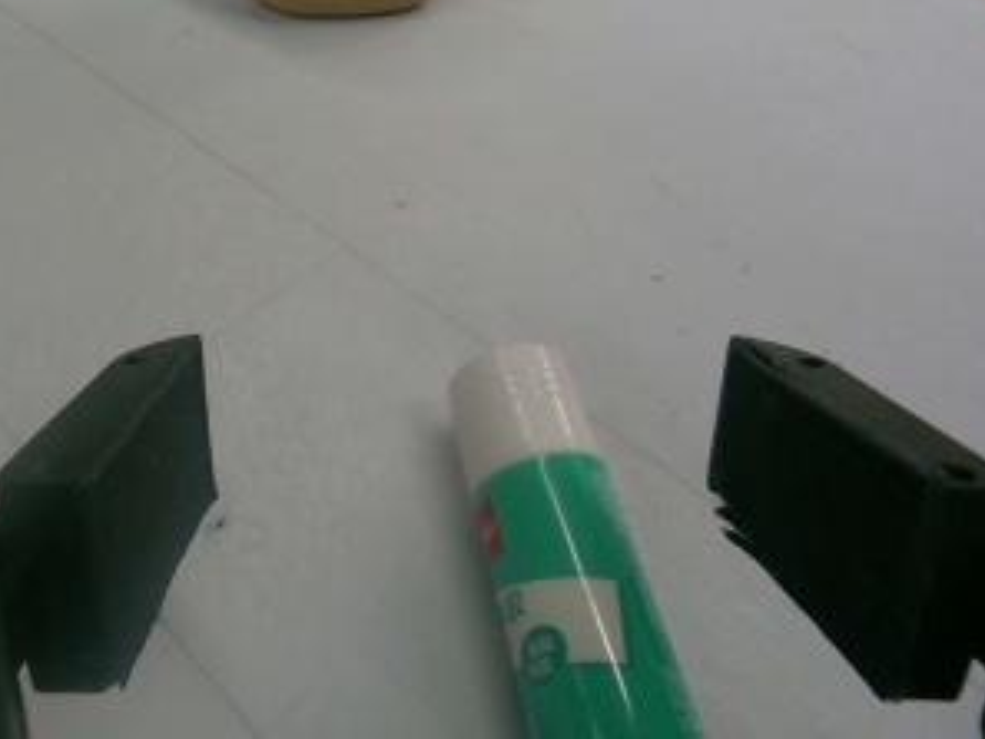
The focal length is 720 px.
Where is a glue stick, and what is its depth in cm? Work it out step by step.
Location: (565, 568)
Endpoints: (493, 579), (628, 533)
Span in pixels = sqrt((628 - 493)^2 + (579 - 533)^2) = 143 px
Actual span: about 2.4 cm
Depth = focal length * actual span / span in pixels = 720 * 2.4 / 143 = 12.1 cm
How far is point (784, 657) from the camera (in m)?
0.133
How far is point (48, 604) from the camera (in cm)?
6.6
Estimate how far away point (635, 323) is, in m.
0.183
